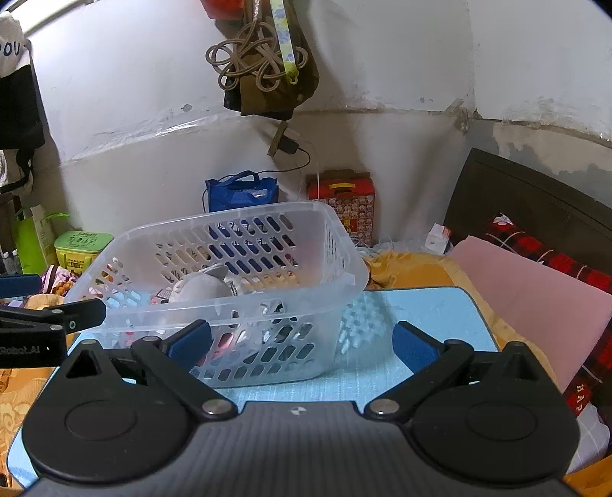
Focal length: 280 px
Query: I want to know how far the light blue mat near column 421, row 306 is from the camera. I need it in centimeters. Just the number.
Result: 33
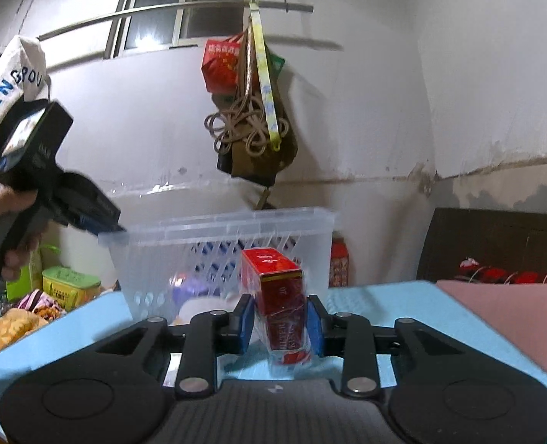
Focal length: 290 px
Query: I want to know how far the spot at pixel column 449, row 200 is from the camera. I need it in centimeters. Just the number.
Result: 112
